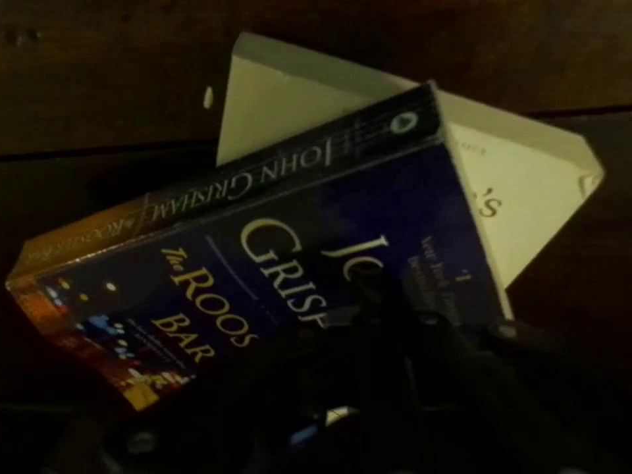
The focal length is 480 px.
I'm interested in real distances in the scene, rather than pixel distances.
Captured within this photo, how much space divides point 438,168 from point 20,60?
17.9 cm

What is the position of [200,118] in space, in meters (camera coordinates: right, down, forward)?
(-0.049, -0.050, 0.202)

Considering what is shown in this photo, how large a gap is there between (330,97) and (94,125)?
12.0cm

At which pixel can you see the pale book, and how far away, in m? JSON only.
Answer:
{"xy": [287, 99], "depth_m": 0.155}

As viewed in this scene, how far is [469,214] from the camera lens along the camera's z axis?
14.4 centimetres

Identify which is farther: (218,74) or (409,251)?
(218,74)

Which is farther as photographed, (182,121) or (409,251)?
(182,121)

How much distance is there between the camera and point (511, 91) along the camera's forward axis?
178mm

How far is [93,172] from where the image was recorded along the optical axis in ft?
0.745

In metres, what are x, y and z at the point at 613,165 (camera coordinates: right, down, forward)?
(0.113, -0.027, 0.191)

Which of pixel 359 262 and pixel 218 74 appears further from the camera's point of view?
pixel 218 74

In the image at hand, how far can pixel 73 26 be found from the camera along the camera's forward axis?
18.6 cm

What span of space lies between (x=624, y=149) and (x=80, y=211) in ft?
0.799

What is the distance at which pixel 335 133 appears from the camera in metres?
0.151

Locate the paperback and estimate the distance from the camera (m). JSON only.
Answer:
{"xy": [181, 276], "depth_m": 0.173}

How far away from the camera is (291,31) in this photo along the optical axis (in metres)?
0.176

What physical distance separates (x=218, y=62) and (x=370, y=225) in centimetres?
9.2

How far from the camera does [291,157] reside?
154mm

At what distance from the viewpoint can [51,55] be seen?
0.639 feet
